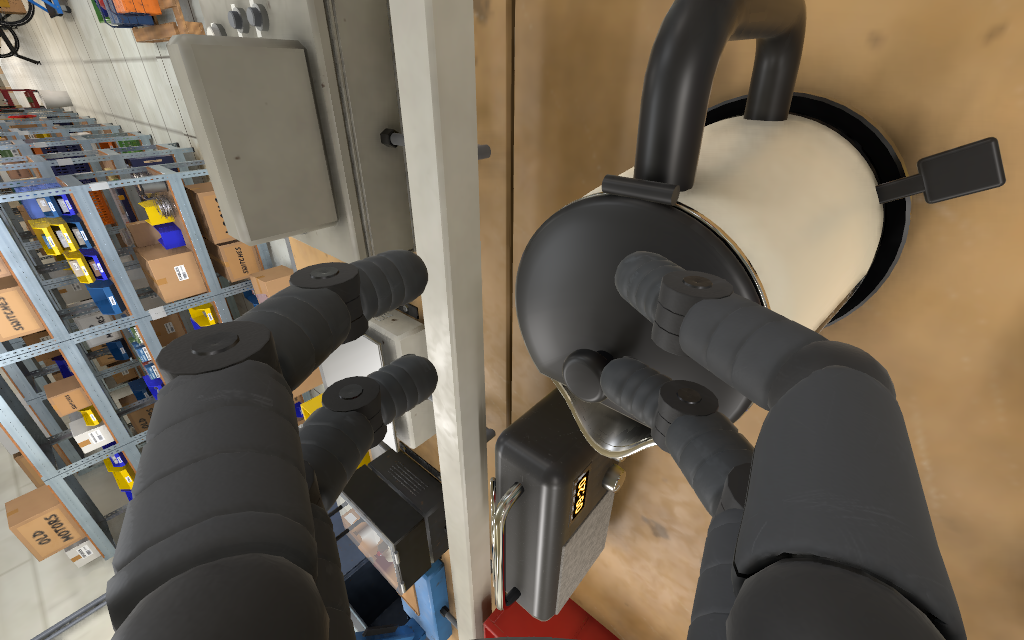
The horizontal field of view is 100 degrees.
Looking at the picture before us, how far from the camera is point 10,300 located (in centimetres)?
253.2

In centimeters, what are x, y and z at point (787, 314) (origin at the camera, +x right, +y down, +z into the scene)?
(10.4, -0.2, 16.3)

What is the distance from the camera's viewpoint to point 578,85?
1.261 feet

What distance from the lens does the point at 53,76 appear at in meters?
7.18

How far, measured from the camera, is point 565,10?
1.205 feet

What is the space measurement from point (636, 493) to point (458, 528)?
26.8 centimetres

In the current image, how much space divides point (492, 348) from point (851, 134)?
44.8 cm

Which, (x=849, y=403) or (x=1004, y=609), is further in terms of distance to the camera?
(x=1004, y=609)

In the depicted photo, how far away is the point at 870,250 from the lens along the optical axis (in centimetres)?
24.3

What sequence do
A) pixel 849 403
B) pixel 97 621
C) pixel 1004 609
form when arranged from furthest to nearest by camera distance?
pixel 97 621 → pixel 1004 609 → pixel 849 403

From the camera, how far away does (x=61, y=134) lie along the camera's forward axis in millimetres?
5039

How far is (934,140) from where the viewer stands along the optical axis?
10.02 inches

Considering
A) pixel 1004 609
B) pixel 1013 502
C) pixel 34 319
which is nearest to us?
pixel 1013 502

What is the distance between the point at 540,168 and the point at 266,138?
29.1cm

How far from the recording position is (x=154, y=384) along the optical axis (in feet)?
10.67

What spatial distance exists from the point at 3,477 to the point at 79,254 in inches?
122.60

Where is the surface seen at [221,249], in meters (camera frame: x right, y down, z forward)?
(-2.210, -0.536, 3.271)

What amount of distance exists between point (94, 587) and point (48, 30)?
754.8 centimetres

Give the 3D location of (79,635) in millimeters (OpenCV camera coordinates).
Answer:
(-2955, 2156, 2938)

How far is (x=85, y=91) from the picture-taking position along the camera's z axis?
5.98m

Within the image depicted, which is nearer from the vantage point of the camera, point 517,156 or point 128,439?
point 517,156

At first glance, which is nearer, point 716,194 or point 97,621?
point 716,194
